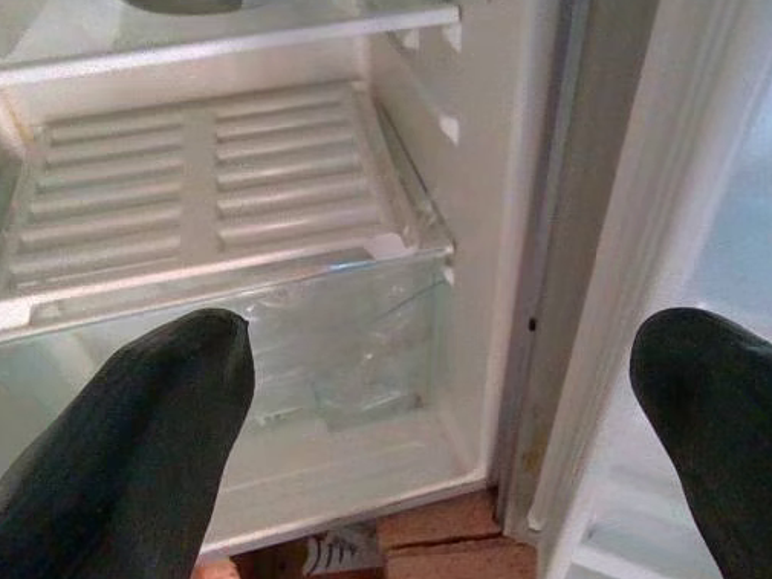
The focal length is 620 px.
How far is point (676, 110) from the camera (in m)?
0.203
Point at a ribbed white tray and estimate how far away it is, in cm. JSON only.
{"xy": [164, 194], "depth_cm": 47.4}
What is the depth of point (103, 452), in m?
0.062
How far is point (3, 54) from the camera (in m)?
0.339
